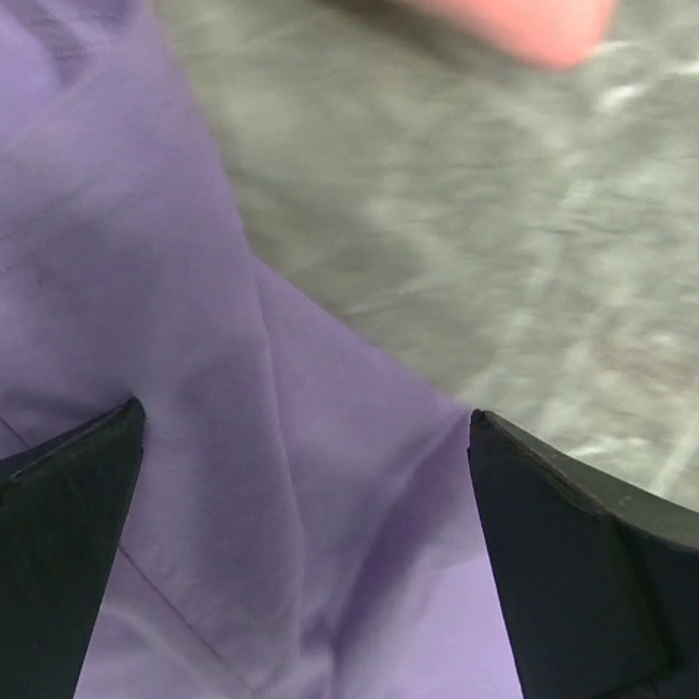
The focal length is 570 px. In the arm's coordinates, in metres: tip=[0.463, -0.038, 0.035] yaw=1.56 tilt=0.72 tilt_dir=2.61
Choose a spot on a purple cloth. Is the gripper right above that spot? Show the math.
Purple cloth: at (224, 480)
Going straight down, the gripper lands at: (280, 398)
Offset right in the image: about -0.018 m
Offset up in the image: about -0.022 m
Image right, in the arm's axes = (cos(yaw), sin(yaw)) = (cos(1.56), sin(1.56)) = (0.011, 1.000)
Image up, in the arm's axes = (-sin(yaw), cos(yaw)) = (-1.000, 0.011)
Move = offset right * image right + offset up * image up = -0.018 * (0.011, 1.000) + (-0.022) * (-1.000, 0.011) = (0.022, -0.018) m
Goal = tip + move = (0.463, -0.038) + (0.022, -0.018) = (0.485, -0.056) m
Length of the move = sqrt(0.022^2 + (-0.018)^2) = 0.028 m
Lined up (within 0.02 m)? 0.028 >= 0.02, so no
